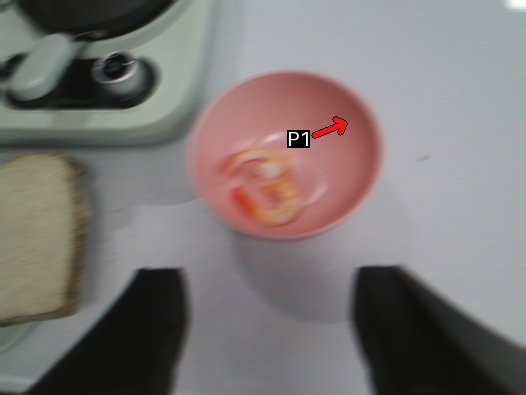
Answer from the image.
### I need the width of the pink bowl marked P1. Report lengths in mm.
132

